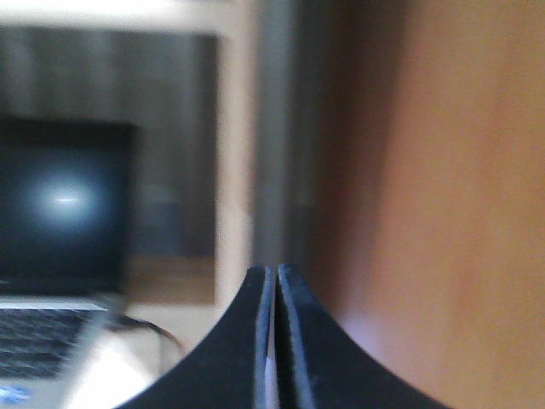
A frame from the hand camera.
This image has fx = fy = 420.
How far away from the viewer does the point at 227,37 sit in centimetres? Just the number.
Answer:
26.8
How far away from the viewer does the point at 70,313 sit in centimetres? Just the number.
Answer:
47.2
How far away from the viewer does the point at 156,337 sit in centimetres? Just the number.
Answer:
45.7
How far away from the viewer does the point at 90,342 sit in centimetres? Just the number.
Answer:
43.0
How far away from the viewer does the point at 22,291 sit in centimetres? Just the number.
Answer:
50.5
